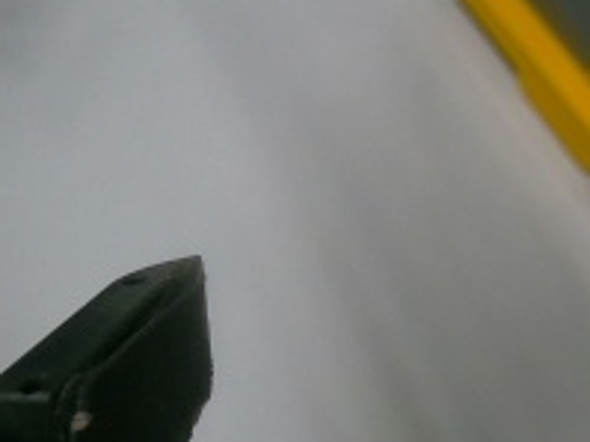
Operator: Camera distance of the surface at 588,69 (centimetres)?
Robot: 26.1 centimetres from the camera.
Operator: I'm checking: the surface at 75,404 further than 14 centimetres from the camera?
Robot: Nope
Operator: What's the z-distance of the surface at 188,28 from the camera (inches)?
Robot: The depth is 12.5 inches.
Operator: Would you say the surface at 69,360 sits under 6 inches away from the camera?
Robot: Yep
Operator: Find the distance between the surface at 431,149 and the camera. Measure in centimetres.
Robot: I'd say 27.8 centimetres.
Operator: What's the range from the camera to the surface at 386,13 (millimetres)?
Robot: That's 318 millimetres.
